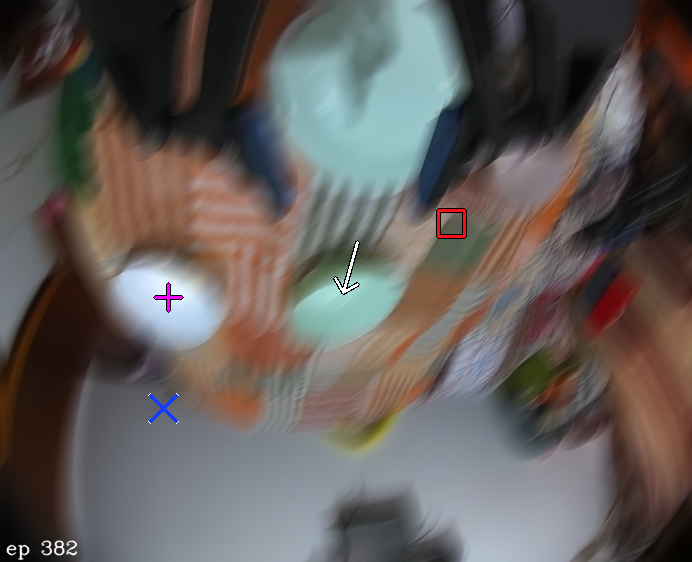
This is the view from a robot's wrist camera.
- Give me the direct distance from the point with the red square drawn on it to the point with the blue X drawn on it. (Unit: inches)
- 73.5 inches
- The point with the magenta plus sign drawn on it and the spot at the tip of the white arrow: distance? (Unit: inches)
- 9.8 inches
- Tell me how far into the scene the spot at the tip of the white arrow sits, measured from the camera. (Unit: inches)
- 14.4 inches
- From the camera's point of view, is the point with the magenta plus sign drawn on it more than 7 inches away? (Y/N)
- Y
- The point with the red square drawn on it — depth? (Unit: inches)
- 13.2 inches
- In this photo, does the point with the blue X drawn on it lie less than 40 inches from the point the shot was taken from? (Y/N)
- N
